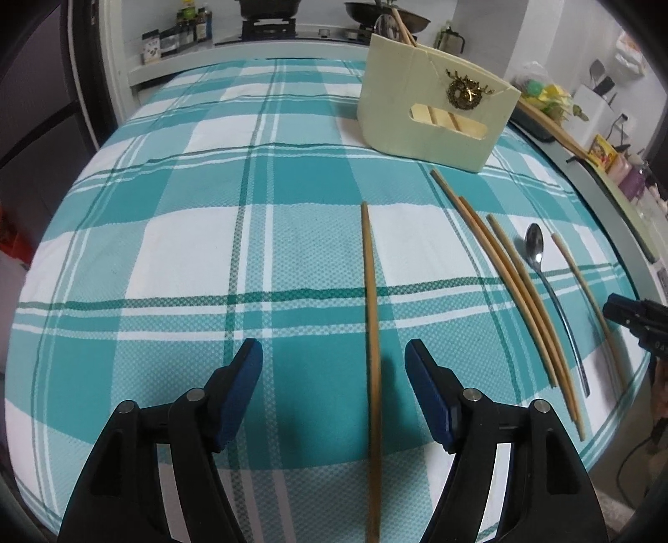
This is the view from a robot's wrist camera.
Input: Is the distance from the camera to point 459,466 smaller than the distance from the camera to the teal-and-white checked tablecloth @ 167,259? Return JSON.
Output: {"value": true}
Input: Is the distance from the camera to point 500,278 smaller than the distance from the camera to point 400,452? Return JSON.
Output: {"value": false}
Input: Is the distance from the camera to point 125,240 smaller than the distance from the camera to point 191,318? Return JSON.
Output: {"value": false}
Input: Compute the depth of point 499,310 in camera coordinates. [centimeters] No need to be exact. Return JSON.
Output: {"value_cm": 16}
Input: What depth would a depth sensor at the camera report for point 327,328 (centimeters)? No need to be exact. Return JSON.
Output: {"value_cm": 14}
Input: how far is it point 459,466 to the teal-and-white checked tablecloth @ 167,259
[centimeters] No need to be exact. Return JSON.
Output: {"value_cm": 19}
